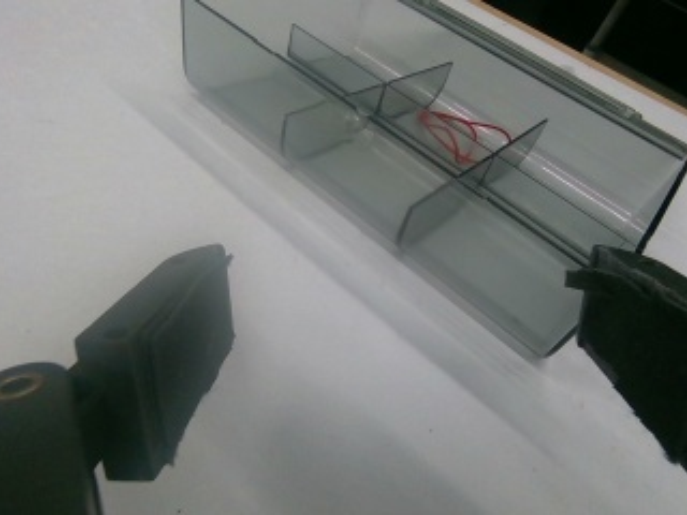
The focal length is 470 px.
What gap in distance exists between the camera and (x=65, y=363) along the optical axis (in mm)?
119

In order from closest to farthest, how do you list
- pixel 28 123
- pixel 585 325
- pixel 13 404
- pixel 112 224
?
pixel 13 404 → pixel 585 325 → pixel 112 224 → pixel 28 123

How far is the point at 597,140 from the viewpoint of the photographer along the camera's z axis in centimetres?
21.2

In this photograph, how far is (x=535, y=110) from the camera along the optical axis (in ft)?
0.741

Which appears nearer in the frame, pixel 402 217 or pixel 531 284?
pixel 531 284

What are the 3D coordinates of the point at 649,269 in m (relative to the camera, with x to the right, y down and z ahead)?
(0.056, 0.002, 0.082)

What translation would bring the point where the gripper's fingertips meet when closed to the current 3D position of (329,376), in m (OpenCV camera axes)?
(-0.019, 0.027, 0.022)

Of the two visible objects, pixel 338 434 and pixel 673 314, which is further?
pixel 338 434

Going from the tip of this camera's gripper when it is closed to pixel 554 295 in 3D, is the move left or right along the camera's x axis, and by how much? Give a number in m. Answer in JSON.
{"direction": "right", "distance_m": 0.045}

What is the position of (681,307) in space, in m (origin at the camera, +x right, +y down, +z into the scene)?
(0.053, 0.008, 0.069)

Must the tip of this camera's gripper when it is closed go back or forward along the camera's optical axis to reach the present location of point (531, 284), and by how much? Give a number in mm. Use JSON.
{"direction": "forward", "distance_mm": 20}

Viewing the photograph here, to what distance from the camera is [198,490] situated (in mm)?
107

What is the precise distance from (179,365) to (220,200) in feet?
0.341

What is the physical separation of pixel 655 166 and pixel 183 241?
20.1 cm

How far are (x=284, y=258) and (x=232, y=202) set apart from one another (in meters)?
0.031

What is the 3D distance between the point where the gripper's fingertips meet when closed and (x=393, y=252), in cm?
5.8

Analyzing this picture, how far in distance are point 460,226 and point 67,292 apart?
0.370ft

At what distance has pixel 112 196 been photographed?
0.159m

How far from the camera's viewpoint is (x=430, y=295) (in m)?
0.163

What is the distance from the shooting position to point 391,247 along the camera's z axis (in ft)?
0.553

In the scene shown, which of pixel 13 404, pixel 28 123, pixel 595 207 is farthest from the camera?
pixel 595 207

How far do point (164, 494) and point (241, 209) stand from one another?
9.5 centimetres

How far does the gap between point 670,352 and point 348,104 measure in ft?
0.360

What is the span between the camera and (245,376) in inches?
5.02

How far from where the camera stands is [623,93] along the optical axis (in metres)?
0.351

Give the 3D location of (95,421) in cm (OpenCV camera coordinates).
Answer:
(-3.3, 2.2, 6.4)

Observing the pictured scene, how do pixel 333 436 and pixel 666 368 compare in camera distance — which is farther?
pixel 333 436
